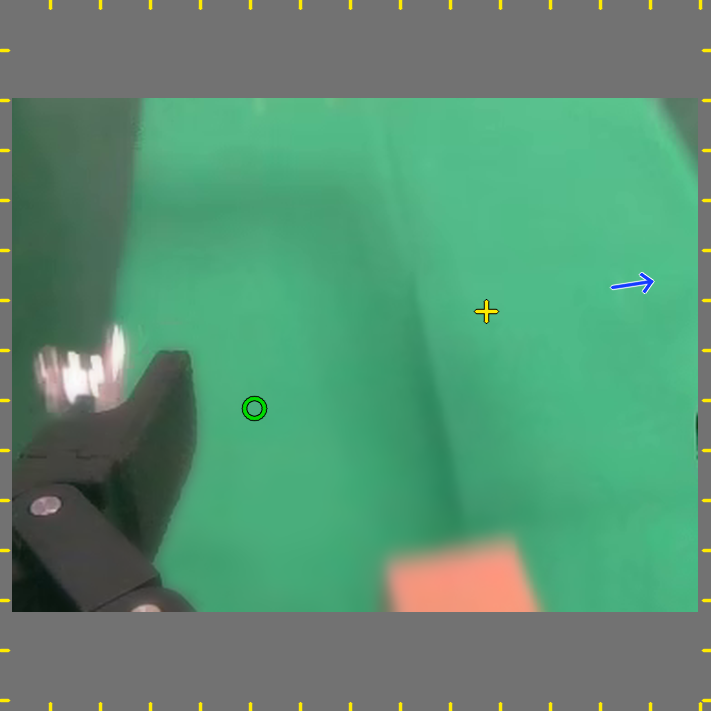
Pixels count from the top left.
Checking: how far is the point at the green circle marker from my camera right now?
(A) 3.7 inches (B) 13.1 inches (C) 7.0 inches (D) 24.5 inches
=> (D) 24.5 inches
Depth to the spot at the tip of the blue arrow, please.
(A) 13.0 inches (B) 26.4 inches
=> (B) 26.4 inches
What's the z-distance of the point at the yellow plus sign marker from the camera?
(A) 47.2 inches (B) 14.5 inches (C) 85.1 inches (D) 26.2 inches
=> (D) 26.2 inches
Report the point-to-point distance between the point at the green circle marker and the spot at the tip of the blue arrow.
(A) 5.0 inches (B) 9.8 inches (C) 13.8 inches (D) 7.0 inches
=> (C) 13.8 inches
